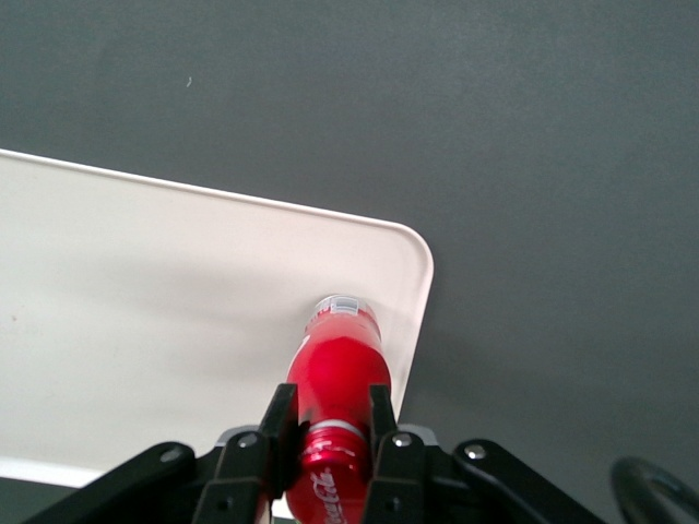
Prompt: How far is the tray located at (164, 295) located from point (59, 403)?
Response: ~0.126 m

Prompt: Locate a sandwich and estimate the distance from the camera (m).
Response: This image doesn't seem to have a sandwich in it.

Prompt: Can the camera see the coke bottle right now?
Response: yes

